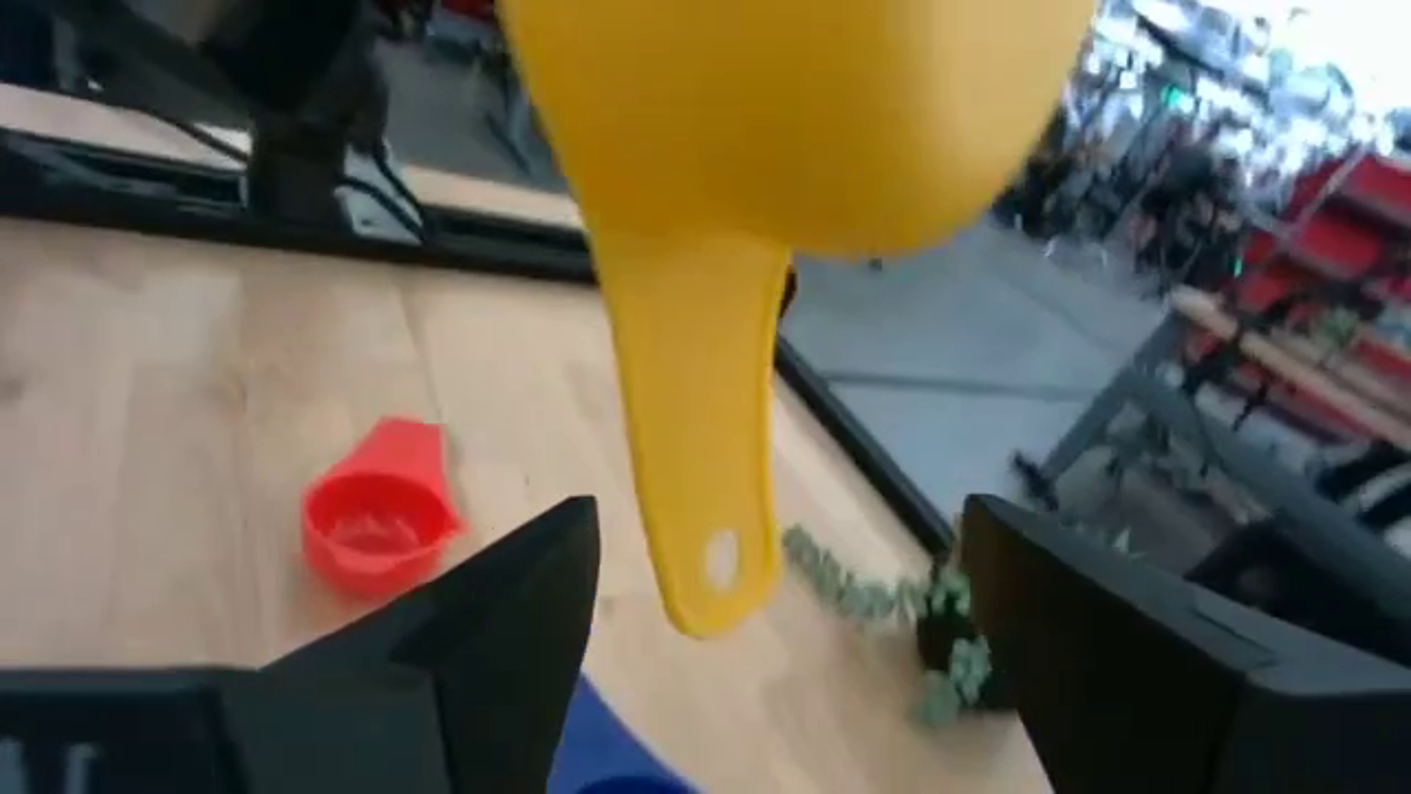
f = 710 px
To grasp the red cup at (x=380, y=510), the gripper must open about 7.1 centimeters.
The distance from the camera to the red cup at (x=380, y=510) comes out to 31.0 centimeters.
